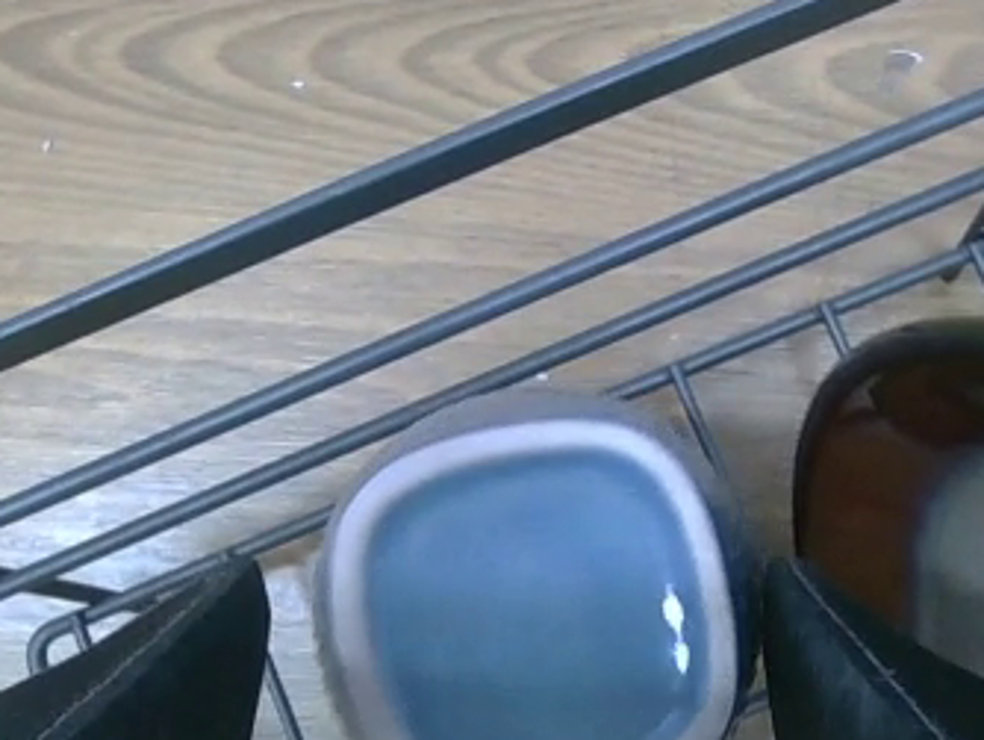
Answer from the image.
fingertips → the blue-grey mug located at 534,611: 0.028 meters
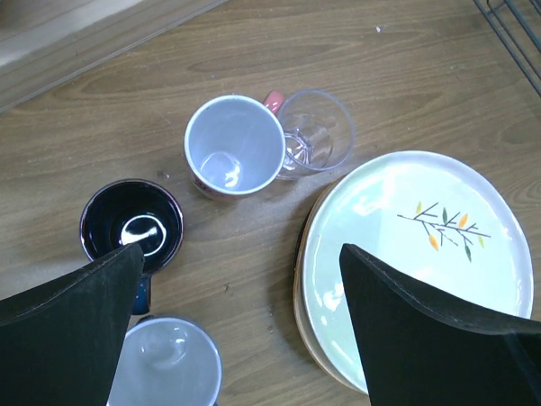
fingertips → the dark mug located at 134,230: 0.164 meters
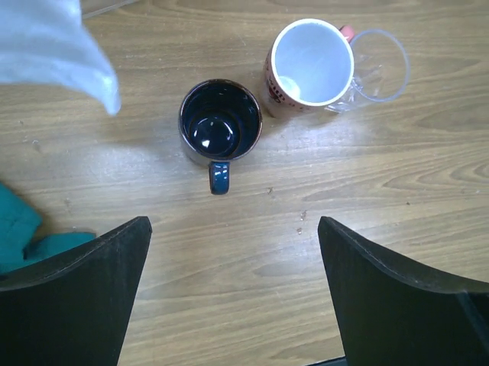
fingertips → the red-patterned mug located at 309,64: 0.191 meters
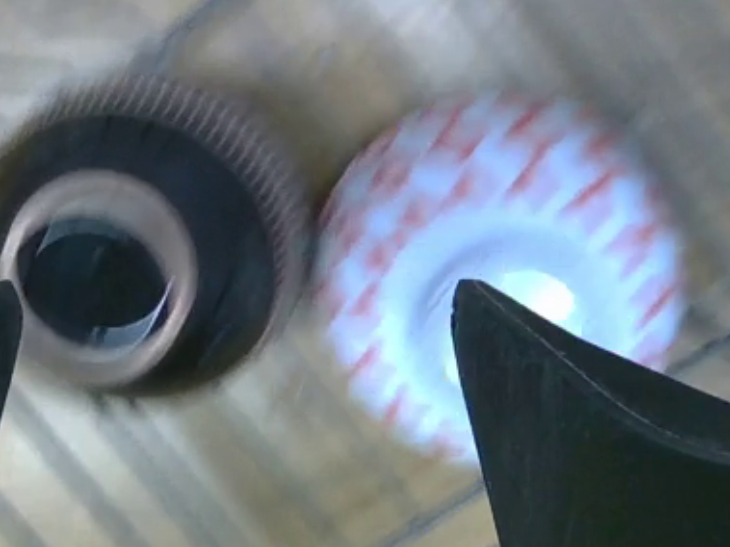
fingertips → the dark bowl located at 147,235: 0.060 meters
